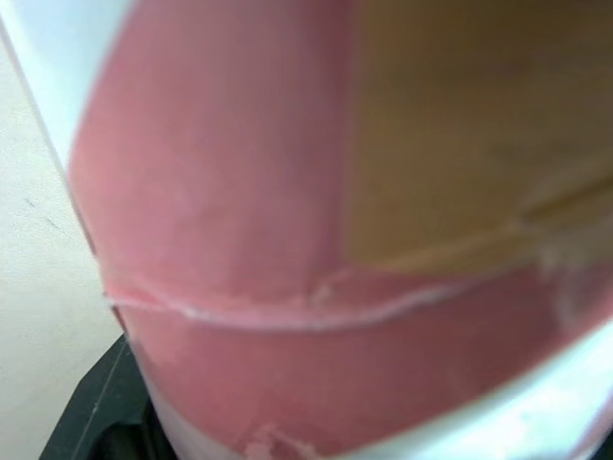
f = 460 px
<question>What's the 3D distance the spot at (388, 318) to the spot at (570, 13)?
[A] 13 in [B] 6 in [C] 3 in [D] 28 in</question>
<answer>C</answer>
<question>Range to the spot at (388, 318)?
[A] 3 in [B] 2 in</question>
<answer>A</answer>
<question>what is distance of the spot at (416, 40) to the camera
(in inches)</question>
<answer>3 in.</answer>
<question>Depth reading at the spot at (513, 199)?
[A] 4 in [B] 18 in [C] 8 in [D] 2 in</question>
<answer>A</answer>
<question>Say how far the spot at (416, 40) is from the spot at (405, 316).
[A] 4 in [B] 2 in</question>
<answer>B</answer>
